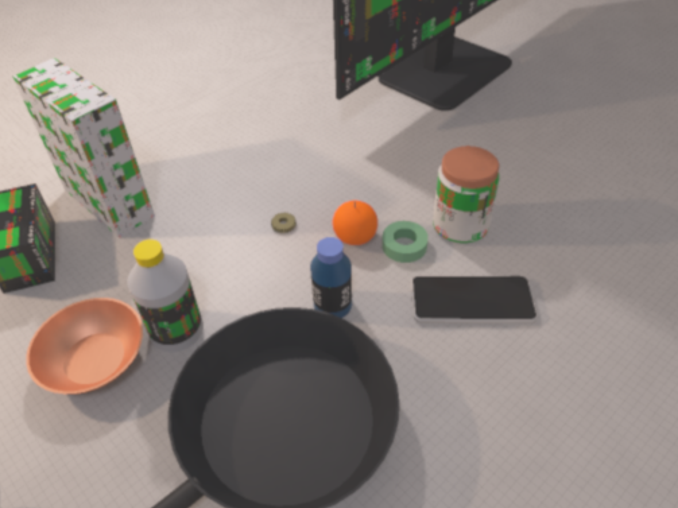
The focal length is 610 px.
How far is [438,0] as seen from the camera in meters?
1.00

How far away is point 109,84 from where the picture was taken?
45.21 inches

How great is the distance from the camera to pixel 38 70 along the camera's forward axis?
2.618ft

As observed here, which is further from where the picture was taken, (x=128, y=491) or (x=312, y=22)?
(x=312, y=22)

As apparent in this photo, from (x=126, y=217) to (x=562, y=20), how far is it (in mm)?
965

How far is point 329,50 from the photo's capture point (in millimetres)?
1209

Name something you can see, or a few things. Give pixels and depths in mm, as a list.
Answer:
- jar [465, 193]: 771 mm
- bowl [84, 345]: 739 mm
- bottle [332, 278]: 705 mm

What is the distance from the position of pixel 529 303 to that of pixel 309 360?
0.915ft

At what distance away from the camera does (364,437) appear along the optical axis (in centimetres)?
65.3

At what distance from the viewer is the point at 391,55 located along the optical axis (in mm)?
977

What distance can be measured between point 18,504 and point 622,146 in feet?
3.12

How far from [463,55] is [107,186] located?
28.01 inches

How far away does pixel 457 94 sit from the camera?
42.17 inches

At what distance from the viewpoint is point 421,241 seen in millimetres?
822

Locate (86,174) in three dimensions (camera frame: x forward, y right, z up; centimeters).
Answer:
(80.0, -33.5, 10.6)

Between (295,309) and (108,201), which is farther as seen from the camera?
(108,201)

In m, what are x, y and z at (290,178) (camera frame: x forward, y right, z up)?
(0.946, -0.076, 0.118)

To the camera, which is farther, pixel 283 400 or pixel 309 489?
pixel 283 400
